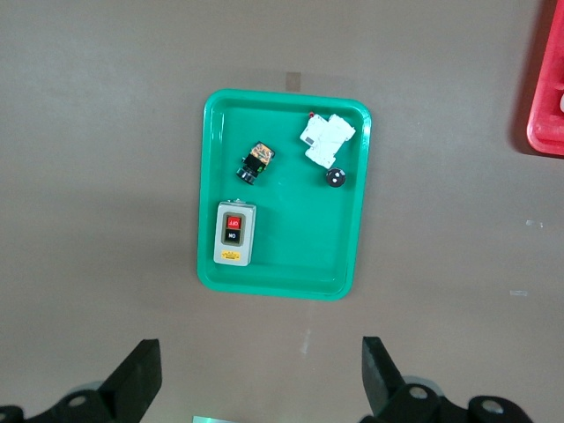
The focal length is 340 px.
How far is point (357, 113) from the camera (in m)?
0.533
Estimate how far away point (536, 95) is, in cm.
53.3
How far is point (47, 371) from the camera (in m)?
0.649
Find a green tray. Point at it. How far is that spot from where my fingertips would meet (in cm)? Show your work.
Where the fingertips would meet: pixel (263, 344), depth ≈ 16.4 cm
Green tray: pixel (308, 219), depth ≈ 58.5 cm
Forward = object depth - fingertip depth = 58.5 - 16.4 = 42.1 cm
Right of the fingertips ≈ 5.1 cm
Down from the fingertips ≈ -5.5 cm
Straight-line distance = √(forward² + right² + down²) = √(42.1² + 5.1² + (-5.5)²) = 42.8 cm
